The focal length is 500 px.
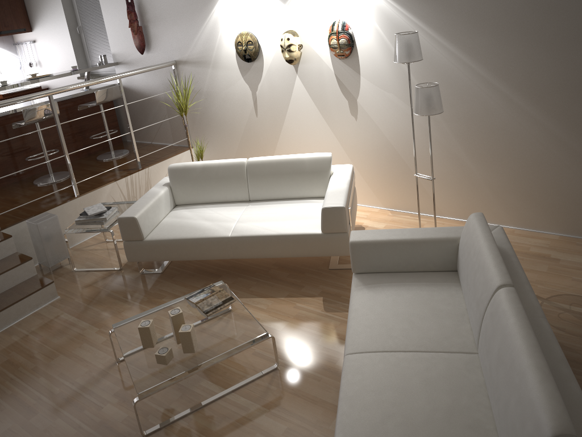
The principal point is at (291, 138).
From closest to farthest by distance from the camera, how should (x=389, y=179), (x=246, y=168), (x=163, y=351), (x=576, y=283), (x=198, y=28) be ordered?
1. (x=163, y=351)
2. (x=576, y=283)
3. (x=246, y=168)
4. (x=389, y=179)
5. (x=198, y=28)

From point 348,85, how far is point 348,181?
1015mm

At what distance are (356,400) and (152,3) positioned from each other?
190 inches

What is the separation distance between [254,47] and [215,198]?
62.3 inches

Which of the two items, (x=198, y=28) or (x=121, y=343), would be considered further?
(x=198, y=28)

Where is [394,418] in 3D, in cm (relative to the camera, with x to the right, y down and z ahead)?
(40, 108, 193)

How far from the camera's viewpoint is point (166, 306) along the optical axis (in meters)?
3.15

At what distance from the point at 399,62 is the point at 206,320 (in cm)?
211

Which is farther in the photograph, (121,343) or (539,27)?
(539,27)

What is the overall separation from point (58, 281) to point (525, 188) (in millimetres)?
3872

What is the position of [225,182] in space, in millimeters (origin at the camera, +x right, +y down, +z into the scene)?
(-563, 373, 4267)

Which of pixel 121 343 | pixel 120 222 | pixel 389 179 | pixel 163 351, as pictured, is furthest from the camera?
pixel 389 179

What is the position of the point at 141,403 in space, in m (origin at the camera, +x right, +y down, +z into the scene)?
(-0.82, 1.45, 2.73)

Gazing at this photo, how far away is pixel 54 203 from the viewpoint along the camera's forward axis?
4.72 metres

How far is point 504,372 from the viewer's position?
5.85 feet

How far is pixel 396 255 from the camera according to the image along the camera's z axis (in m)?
2.91

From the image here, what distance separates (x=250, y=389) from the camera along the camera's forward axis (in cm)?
272

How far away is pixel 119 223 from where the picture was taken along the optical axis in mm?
3832

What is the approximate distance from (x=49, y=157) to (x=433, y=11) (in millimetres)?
4615

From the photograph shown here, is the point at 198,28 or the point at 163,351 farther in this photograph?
the point at 198,28

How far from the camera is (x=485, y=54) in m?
3.73

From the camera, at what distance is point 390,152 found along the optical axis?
4450 mm

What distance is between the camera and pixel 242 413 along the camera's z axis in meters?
2.56
